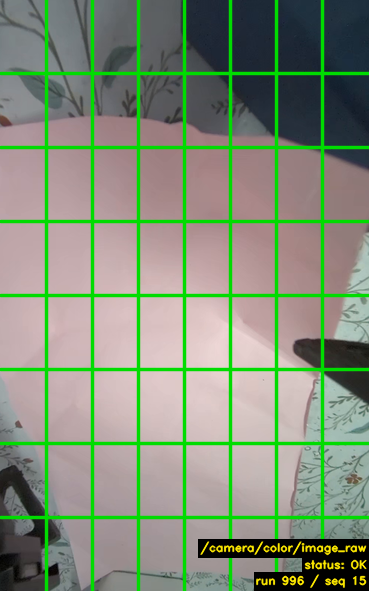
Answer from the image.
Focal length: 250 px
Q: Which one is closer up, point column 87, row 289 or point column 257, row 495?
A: Point column 87, row 289 is closer.
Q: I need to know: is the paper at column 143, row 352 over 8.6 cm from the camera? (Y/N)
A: Y
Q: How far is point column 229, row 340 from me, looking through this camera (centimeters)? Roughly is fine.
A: About 21 cm.
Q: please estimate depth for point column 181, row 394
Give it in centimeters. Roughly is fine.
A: Roughly 24 cm.
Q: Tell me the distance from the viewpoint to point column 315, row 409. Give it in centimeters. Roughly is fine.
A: Roughly 25 cm from the viewpoint.
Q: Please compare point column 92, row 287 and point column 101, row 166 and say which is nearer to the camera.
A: I'd say point column 101, row 166.
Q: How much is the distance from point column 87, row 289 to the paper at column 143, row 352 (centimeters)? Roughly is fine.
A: Roughly 7 cm.
